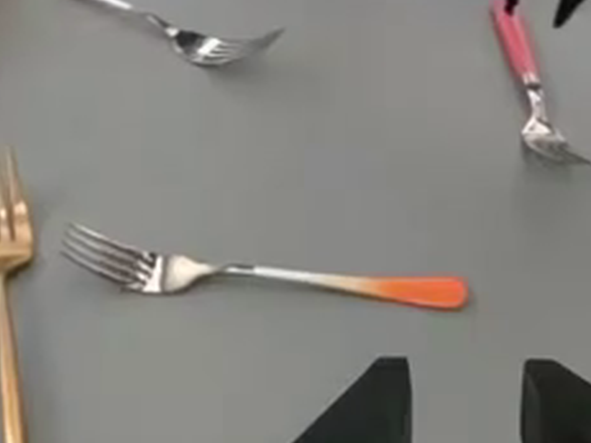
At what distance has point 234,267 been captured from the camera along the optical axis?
14.26 inches

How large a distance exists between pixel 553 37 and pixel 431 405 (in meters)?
0.30

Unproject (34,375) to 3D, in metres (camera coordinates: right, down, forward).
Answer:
(-0.096, 0.057, 0.319)

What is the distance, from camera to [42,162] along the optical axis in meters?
0.39

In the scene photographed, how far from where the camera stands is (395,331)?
13.86 inches

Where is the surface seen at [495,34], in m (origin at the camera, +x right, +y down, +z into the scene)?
(0.128, -0.119, 0.522)

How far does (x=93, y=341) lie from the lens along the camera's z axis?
332 millimetres

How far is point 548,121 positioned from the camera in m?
0.47

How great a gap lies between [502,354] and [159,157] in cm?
18.6

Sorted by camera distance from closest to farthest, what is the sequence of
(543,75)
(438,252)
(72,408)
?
(72,408) → (438,252) → (543,75)

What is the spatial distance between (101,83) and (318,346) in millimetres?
189

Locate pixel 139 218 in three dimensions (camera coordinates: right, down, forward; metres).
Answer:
(-0.068, -0.001, 0.378)

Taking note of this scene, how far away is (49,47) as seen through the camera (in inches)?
17.79

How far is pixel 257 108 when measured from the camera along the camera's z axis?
44.1 cm

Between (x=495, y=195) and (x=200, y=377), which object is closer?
(x=200, y=377)

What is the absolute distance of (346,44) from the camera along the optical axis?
1.614 feet

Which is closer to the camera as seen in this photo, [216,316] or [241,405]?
[241,405]

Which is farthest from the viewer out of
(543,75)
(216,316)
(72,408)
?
(543,75)

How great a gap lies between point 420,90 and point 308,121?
0.246 feet

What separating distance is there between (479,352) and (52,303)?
0.18 meters

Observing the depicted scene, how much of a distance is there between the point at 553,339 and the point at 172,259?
171 millimetres

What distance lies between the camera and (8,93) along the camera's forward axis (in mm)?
424

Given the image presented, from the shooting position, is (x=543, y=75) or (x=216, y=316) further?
(x=543, y=75)
